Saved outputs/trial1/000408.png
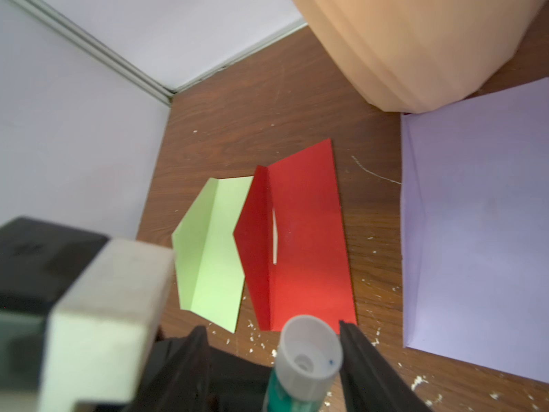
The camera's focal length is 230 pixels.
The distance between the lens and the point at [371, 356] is 72 mm.
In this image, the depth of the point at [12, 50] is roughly 438 mm.
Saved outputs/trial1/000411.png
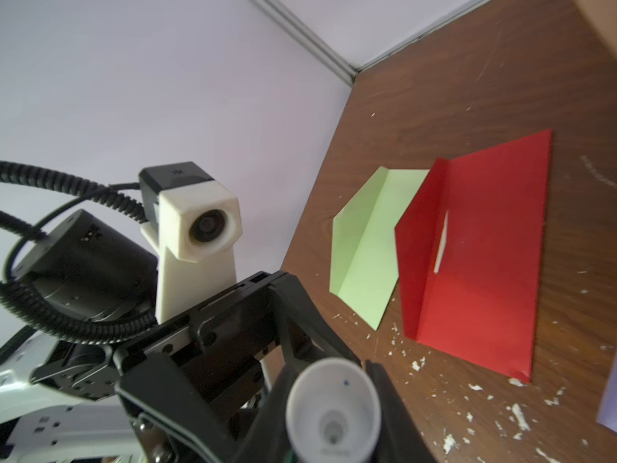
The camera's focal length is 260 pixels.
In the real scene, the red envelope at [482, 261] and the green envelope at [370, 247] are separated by 193 mm, point to point.
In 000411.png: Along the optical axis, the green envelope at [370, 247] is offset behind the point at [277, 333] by 270 mm.
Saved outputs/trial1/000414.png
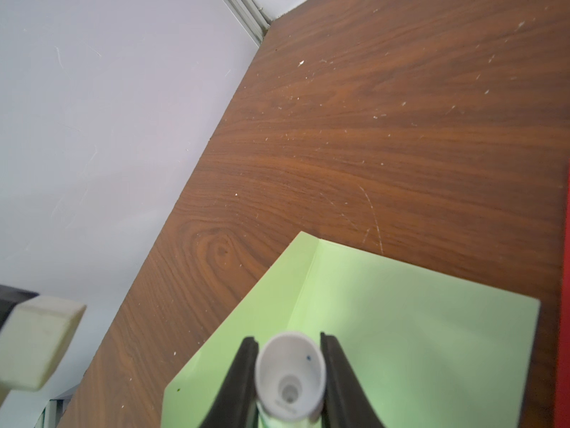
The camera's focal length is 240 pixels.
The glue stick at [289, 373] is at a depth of 70 mm.
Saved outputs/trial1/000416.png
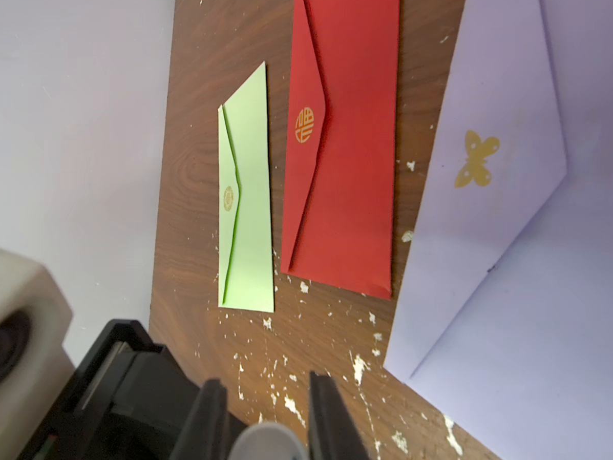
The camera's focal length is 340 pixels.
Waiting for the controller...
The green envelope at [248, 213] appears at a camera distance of 379 mm.
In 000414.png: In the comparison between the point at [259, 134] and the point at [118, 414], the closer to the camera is the point at [118, 414].
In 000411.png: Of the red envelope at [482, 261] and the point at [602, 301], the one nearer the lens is the point at [602, 301].
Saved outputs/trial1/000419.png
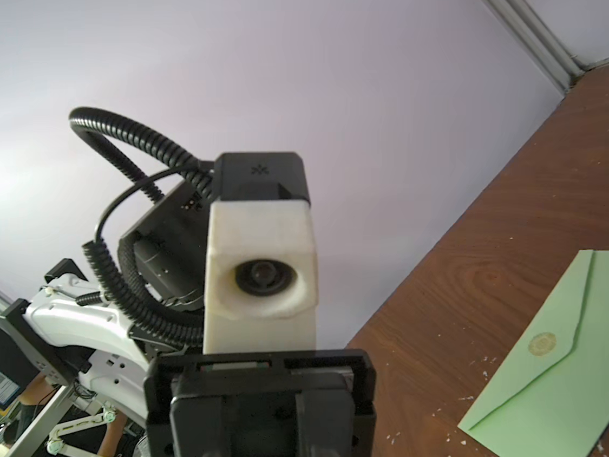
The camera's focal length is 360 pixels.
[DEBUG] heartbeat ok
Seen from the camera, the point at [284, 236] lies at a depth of 122 mm.
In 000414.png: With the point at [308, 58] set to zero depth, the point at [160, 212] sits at 92 mm.
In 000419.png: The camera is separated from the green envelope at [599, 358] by 368 mm.
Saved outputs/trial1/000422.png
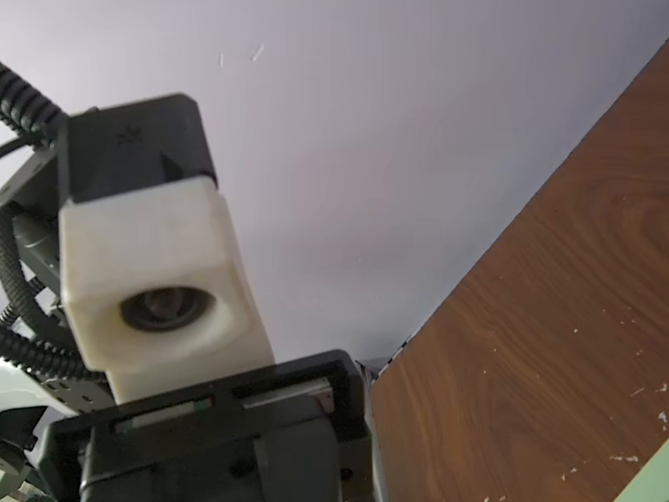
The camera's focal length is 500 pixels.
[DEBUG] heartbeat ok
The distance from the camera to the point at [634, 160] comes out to 593 mm.
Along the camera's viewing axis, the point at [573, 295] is 543 mm out.
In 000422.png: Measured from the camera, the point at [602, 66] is 639 mm away.
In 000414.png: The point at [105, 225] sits 399 mm from the camera.
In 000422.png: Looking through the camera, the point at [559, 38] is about 623 mm away.
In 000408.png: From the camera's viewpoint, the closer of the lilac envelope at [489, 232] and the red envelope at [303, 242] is the lilac envelope.
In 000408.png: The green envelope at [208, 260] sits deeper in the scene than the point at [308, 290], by 122 mm.
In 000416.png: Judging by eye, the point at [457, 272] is 193 mm from the camera.
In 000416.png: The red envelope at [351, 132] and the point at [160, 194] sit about 557 mm from each other.
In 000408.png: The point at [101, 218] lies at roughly 562 mm from the camera.
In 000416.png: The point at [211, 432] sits 76 mm from the camera.
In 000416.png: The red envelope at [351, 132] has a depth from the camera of 258 mm.
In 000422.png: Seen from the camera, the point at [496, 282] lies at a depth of 684 mm.
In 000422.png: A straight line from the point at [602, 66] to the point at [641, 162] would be 123 mm long.
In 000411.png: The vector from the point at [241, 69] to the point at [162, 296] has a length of 633 mm.
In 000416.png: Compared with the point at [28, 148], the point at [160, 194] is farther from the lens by 149 mm.
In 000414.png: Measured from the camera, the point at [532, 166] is 130 mm away.
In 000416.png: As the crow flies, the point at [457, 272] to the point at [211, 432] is 154 mm.
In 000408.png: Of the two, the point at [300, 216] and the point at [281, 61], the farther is the point at [281, 61].
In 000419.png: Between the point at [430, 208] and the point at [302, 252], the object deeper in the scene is the point at [430, 208].
